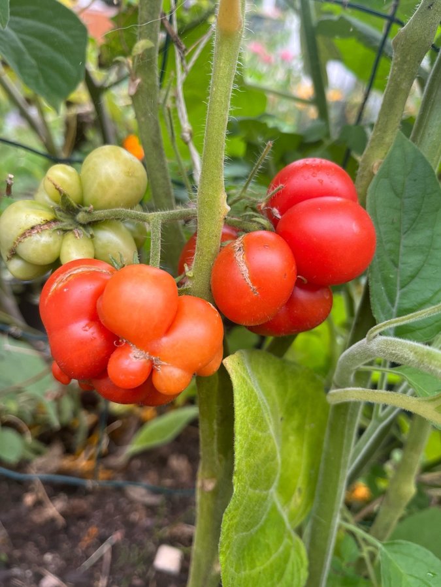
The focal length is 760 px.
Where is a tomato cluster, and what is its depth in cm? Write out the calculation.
Location: (127, 332)
Edges: (40, 302), (220, 362)
Size in the image = √((220 − 40)² + (362 − 302)²) = 190 px
Actual size ≈ 7.5 cm
Distance from the camera = focal length × actual size / size in the image = 760 × 7.5 / 190 = 30.0 cm
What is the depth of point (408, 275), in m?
0.367
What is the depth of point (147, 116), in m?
0.385
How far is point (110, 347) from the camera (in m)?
0.308
